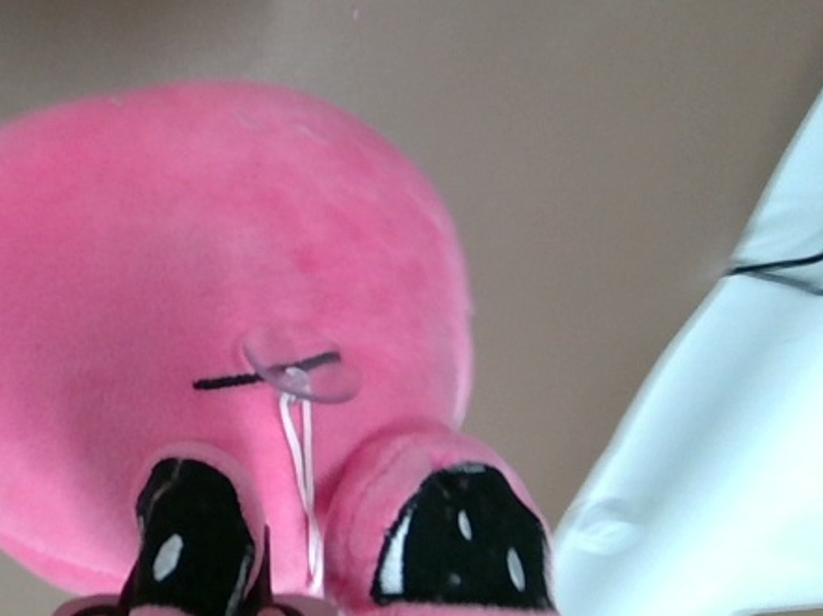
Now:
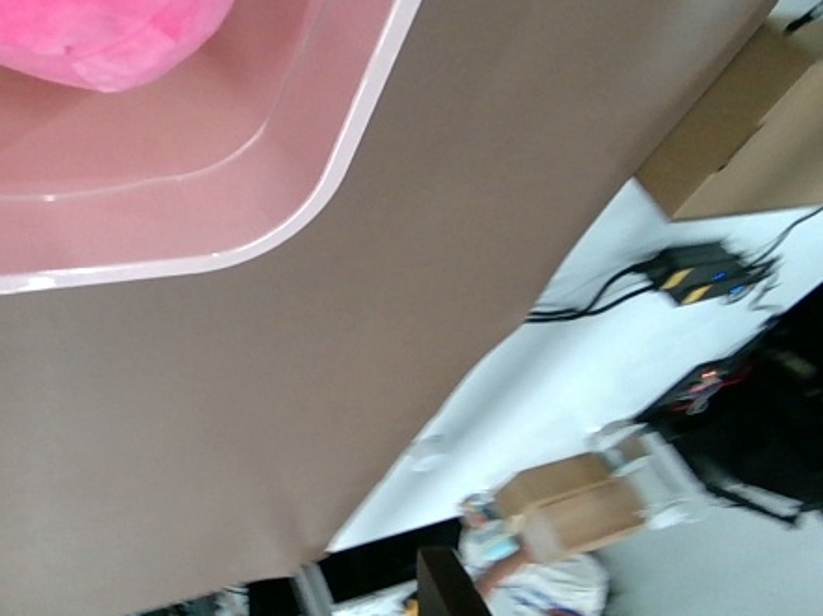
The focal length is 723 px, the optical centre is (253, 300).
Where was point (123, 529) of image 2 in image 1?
hidden
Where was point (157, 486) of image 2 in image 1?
hidden
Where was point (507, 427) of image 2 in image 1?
[722, 507]
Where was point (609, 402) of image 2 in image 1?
out of view
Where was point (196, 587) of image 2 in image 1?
out of view
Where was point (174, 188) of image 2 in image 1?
out of view
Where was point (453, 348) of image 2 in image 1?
[626, 320]
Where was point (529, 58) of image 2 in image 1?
out of view
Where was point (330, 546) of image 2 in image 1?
out of view
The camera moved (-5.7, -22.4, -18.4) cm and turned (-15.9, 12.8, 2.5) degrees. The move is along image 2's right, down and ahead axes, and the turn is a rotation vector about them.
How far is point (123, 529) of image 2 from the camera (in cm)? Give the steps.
Match in image 1: hidden, so can't triangulate
Estimated depth: about 90.6 cm
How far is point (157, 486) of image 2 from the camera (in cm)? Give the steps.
Match in image 1: hidden, so can't triangulate
Estimated depth: about 84.2 cm
